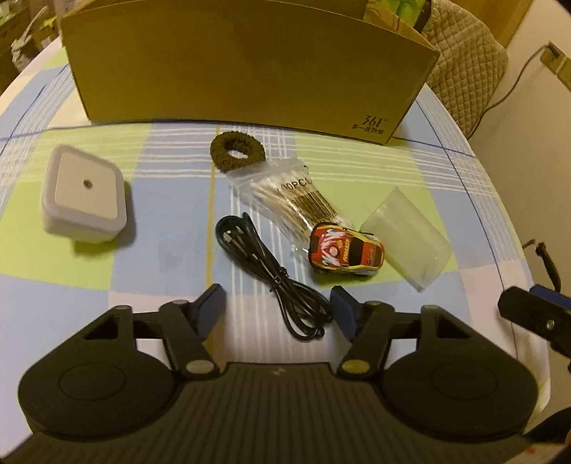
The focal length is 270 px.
Give me the range from the camera to the red toy car at 345,252. A rough figure will do. Approximately 16 cm.
Before I do anything, I need to know how wide the red toy car at 345,252 is. A rough figure will do. Approximately 3 cm.
Between the white square night light at 84,195 and the open cardboard box at 246,61, which is nearer the lens? The white square night light.
